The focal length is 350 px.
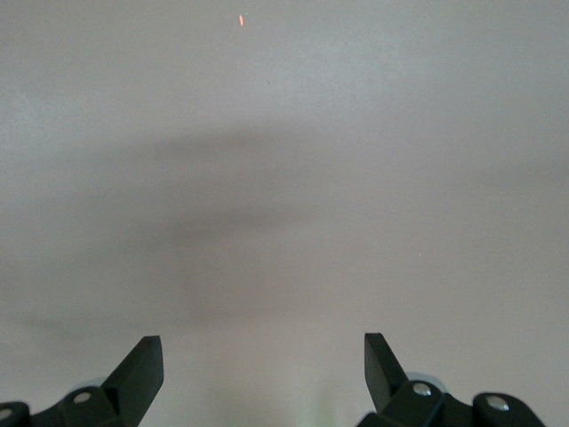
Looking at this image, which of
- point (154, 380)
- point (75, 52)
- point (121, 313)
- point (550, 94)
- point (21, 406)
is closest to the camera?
point (21, 406)

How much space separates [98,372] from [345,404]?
43.0 cm

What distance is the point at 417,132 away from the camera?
1.541 feet

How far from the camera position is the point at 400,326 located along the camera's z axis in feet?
1.848

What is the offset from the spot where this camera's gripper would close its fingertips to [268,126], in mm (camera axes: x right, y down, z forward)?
(-13, -178, 299)

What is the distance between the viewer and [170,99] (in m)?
0.449

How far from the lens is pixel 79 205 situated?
48.9 cm

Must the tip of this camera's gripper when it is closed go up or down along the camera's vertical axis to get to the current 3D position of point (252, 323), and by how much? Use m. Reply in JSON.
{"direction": "down", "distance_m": 0.115}

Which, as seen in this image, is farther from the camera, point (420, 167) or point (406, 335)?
point (406, 335)

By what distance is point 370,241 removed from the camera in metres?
0.517

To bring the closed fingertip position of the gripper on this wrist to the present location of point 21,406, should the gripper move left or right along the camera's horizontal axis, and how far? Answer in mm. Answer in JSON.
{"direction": "left", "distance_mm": 66}

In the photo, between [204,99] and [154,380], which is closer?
[154,380]

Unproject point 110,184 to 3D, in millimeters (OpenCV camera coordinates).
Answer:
(-248, -43, 481)

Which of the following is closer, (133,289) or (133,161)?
(133,161)

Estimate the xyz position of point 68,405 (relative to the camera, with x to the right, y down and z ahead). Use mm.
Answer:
(-64, 56, 100)

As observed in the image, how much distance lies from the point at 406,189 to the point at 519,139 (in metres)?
0.168

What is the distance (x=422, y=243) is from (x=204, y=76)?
391mm

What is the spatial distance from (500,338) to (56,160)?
0.743 m

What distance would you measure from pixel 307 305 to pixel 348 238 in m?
0.128

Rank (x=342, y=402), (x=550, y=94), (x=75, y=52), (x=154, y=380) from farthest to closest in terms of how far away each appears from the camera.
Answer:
(x=342, y=402) → (x=550, y=94) → (x=75, y=52) → (x=154, y=380)

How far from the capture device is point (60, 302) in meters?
0.534

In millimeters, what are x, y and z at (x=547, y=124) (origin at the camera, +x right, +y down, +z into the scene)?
(360, -125, 470)

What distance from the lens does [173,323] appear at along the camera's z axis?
55.1 centimetres

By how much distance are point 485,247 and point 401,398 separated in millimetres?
504

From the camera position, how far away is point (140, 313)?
54.4cm

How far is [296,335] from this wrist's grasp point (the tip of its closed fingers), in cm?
42.5

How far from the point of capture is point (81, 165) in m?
0.472
